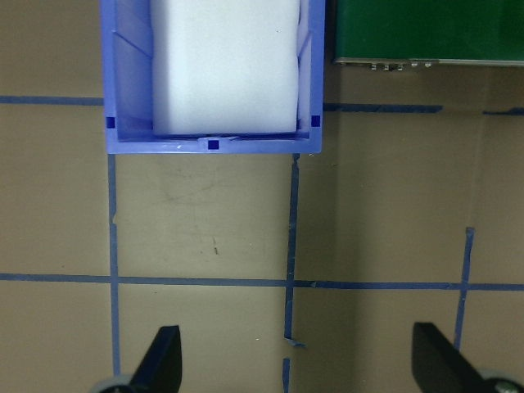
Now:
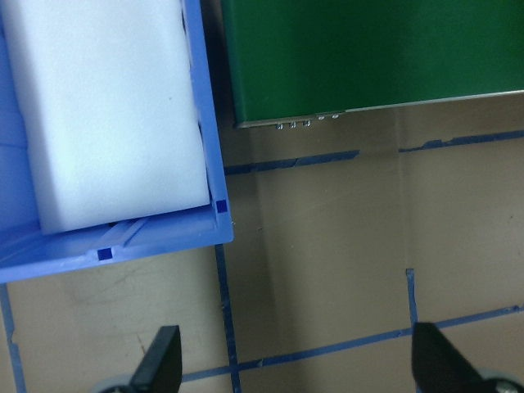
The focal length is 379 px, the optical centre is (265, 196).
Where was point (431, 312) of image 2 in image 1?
[483, 274]
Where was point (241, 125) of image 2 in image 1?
[338, 60]
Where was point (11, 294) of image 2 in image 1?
[118, 183]
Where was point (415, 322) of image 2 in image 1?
[465, 280]
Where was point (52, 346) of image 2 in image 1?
[144, 233]
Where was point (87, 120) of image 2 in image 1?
[204, 40]
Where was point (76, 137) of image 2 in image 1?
[193, 54]
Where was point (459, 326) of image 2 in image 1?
[509, 292]
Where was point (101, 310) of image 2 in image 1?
[187, 210]
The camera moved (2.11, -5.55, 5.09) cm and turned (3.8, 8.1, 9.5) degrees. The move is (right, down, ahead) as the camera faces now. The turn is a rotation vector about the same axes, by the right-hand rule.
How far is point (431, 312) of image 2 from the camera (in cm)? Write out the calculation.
Same point in image 1: (483, 274)
Lens distortion: small
Corrected for the turn = (483, 274) rotated by (-3.8, -8.1, -9.5) degrees = (430, 263)
Disparity in y = 263 - 312 = -49 px
Pixels from centre = 263 - 196 = 67 px
Depth = (focal length * move down - pixels from centre * move ahead) / disparity = (379 * (-5.55) - 67 * 5.09) / (-49) = (-2103.45 - 341.03) / (-49) = -2444.48 / (-49) = 49.9 cm
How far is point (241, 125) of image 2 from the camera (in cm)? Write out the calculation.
Same point in image 1: (338, 60)
Lens distortion: small
Corrected for the turn = (338, 60) rotated by (-3.8, -8.1, -9.5) degrees = (262, 84)
Disparity in y = 84 - 125 = -41 px
Pixels from centre = 84 - 196 = -112 px
Depth = (focal length * move down - pixels from centre * move ahead) / disparity = (379 * (-5.55) - (-112) * 5.09) / (-41) = (-2103.45 - (-570.08)) / (-41) = -1533.37 / (-41) = 37.4 cm
